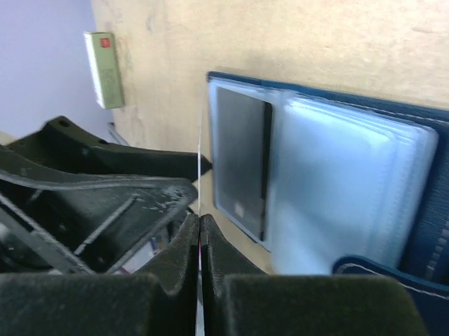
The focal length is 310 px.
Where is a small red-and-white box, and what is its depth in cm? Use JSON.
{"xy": [105, 70], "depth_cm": 47.1}
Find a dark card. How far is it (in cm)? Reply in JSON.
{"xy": [240, 160], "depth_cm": 18.7}
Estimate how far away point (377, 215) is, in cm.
10.7
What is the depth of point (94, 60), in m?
0.462
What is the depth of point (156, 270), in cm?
8.0
